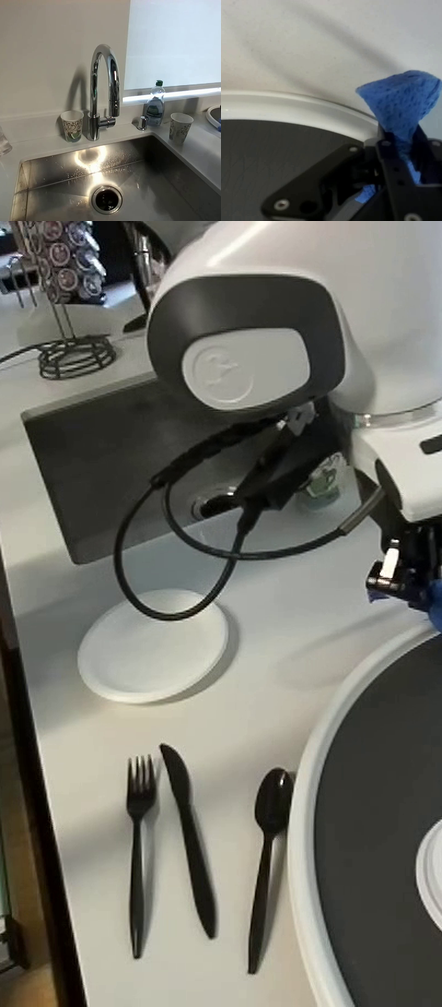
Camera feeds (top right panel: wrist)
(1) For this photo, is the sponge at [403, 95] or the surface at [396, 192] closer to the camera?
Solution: the surface at [396, 192]
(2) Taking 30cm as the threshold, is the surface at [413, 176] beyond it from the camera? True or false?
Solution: false
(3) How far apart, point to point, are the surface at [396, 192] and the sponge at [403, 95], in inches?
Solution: approx. 2.8in
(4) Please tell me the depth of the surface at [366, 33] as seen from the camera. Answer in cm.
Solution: approx. 17.9cm
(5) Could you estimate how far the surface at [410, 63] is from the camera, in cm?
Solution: approx. 19.3cm
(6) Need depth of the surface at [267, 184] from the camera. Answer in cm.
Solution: approx. 20.6cm
